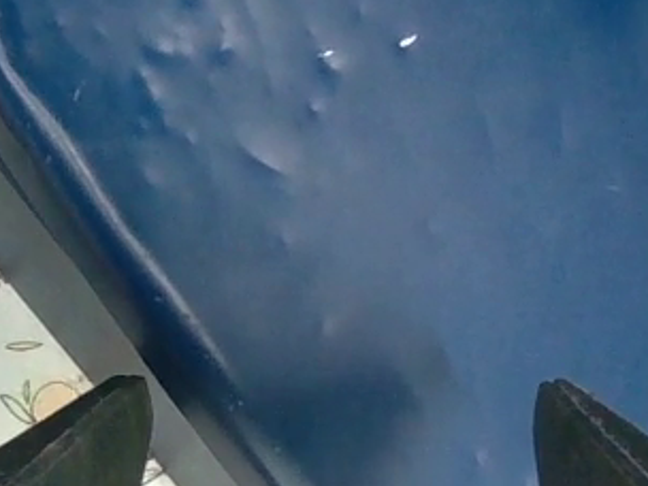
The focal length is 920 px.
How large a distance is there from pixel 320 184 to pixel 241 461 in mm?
45

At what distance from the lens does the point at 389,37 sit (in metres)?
0.151

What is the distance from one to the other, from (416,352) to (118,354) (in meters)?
0.052

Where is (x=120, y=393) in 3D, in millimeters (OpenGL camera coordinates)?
(-29, -22, -134)

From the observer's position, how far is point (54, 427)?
11.7 cm

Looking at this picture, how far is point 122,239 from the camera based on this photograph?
0.127 m

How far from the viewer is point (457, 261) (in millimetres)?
161

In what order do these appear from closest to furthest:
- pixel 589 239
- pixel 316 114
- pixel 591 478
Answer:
pixel 591 478 → pixel 316 114 → pixel 589 239

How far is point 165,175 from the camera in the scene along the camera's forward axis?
13.0 centimetres

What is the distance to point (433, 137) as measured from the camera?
157 millimetres

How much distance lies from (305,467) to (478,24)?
8.2 centimetres

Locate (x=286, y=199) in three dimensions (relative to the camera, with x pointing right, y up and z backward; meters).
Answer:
(-0.006, 0.007, -0.142)

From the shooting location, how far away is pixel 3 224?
6.10 inches

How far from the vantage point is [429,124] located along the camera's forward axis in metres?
0.157

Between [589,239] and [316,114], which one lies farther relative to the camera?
[589,239]

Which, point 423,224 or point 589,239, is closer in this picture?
point 423,224

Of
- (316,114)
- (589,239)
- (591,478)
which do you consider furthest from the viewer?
(589,239)

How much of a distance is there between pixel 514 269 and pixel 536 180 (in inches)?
0.68

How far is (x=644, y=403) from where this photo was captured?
0.190 meters

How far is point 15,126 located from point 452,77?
0.075 m

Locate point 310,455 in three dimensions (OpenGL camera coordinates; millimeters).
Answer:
(-2, -34, -146)

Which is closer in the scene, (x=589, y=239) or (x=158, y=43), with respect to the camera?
(x=158, y=43)

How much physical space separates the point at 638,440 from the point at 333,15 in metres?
0.078
